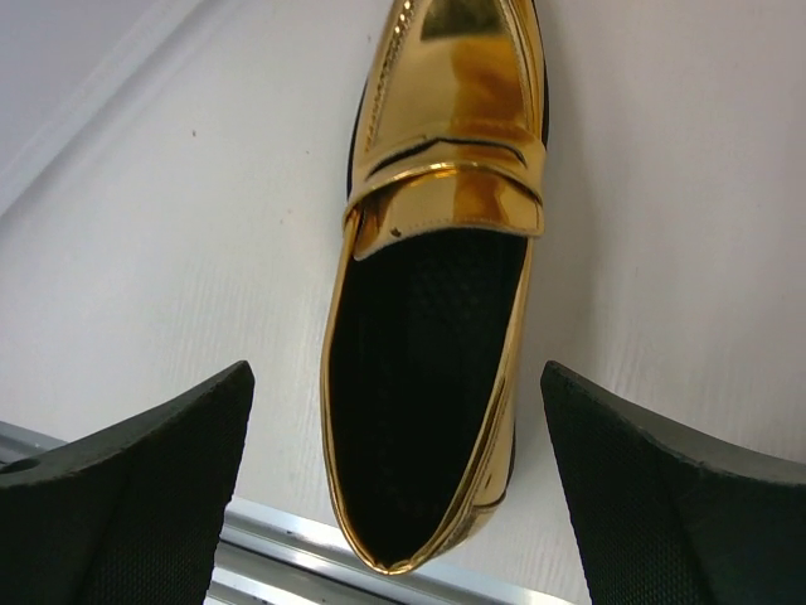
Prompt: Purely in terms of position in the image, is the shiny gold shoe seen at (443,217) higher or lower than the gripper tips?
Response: higher

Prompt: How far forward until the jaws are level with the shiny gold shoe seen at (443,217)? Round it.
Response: around 0.06 m

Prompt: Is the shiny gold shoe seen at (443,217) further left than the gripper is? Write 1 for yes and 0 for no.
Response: 0

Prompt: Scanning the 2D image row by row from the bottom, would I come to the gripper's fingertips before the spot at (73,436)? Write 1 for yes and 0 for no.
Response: 0

